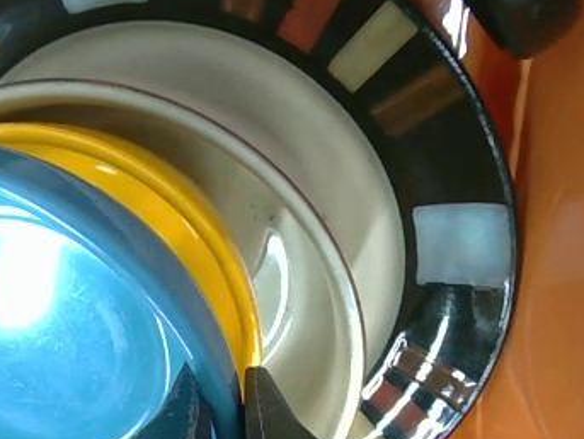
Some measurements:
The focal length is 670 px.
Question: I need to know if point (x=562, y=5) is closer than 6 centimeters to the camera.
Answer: no

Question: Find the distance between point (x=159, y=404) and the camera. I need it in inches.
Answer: 6.1 inches

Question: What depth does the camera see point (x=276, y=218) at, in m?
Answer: 0.211 meters

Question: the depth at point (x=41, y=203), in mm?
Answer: 104 millimeters

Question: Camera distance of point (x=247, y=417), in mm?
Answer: 112 millimeters

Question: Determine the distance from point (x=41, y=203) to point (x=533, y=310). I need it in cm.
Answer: 14.6 centimeters

